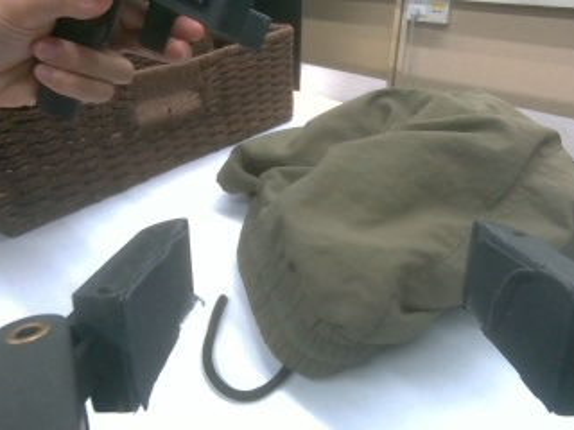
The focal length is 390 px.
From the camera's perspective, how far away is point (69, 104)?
23.2 centimetres

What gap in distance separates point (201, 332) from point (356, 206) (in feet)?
0.452

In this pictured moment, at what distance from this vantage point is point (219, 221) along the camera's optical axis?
36.6 cm

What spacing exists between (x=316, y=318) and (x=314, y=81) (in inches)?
66.56

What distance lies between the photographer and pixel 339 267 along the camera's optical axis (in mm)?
185

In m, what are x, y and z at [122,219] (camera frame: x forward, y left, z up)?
(0.373, 0.156, -0.004)

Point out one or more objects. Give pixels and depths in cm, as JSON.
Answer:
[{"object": "garment", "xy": [397, 196], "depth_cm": 19.9}]

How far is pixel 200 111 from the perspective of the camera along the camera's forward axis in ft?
1.463

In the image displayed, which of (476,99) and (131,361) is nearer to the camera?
(131,361)

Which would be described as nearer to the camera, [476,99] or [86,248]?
[476,99]

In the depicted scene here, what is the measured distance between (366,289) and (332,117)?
0.192 metres

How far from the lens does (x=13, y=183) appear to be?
1.110 ft

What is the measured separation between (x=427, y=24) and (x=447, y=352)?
144.3cm

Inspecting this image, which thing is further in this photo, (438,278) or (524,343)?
(438,278)

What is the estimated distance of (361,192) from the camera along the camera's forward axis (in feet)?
0.657

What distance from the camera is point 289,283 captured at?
8.30 inches

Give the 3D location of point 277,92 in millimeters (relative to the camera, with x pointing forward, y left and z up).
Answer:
(523, 13, 165)

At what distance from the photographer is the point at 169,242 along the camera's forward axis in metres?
0.084
